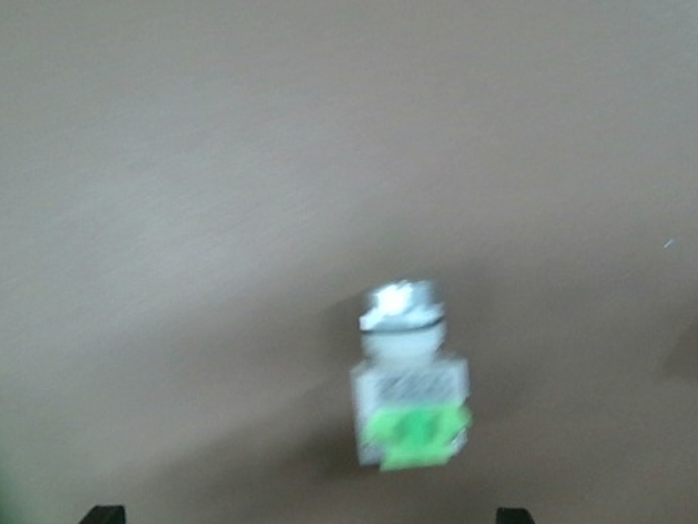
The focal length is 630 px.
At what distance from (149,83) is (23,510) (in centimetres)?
17.0

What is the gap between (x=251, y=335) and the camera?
243mm

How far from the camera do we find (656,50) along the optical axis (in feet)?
0.825

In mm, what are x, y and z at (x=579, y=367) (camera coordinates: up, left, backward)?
(-44, -95, -257)

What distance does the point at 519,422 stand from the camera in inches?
10.06

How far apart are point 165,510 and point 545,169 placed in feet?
0.665

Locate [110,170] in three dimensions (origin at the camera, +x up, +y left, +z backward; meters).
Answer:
(0.034, 0.089, -0.236)

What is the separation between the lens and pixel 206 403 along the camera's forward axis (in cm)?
24.3

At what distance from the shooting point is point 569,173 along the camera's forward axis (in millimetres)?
252

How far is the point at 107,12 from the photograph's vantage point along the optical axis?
0.233m

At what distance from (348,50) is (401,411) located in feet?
0.446

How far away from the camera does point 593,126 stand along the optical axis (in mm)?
252

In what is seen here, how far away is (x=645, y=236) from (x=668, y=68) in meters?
0.068

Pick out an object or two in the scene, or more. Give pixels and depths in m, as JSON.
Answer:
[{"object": "light-green button", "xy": [407, 395], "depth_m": 0.213}]

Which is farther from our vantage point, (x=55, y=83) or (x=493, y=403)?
(x=493, y=403)

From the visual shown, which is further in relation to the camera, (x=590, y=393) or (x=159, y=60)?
(x=590, y=393)

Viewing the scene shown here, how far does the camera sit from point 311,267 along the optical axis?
0.244 meters

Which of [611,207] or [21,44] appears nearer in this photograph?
[21,44]
